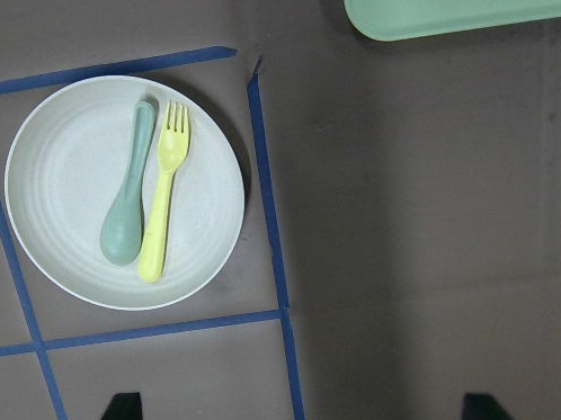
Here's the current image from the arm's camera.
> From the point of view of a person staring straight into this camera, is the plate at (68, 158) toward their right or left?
Right.
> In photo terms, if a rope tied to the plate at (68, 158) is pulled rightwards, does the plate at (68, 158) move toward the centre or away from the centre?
Toward the centre.
